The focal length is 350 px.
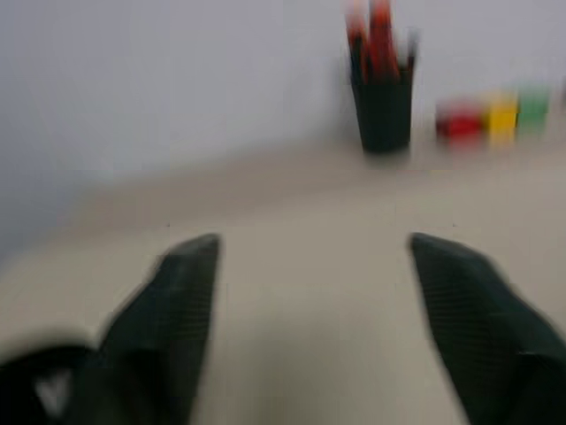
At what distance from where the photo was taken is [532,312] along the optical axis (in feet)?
0.209

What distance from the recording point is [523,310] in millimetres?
64

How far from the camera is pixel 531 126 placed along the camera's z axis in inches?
17.64

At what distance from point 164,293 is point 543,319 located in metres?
0.071

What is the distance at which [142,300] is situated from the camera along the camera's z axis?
0.066 metres

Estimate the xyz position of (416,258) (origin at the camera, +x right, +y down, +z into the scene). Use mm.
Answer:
(38, 13, 99)

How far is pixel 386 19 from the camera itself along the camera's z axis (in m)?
0.411

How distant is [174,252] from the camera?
8.2 cm

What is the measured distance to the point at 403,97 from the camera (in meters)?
0.441

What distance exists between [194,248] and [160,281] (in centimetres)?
1.5

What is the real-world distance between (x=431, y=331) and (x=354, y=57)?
416 millimetres

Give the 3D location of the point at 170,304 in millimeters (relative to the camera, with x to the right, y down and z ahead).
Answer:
(-21, 17, 64)

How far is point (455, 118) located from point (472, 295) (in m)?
0.459

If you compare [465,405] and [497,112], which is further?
[497,112]

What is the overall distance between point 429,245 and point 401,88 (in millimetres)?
396

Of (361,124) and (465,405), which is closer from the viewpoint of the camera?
(465,405)

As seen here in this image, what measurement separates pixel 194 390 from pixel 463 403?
0.058 meters

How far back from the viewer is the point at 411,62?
0.428 metres

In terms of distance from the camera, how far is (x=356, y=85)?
45.3 cm

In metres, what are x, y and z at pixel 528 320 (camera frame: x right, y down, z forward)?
(0.044, 0.020, 0.062)
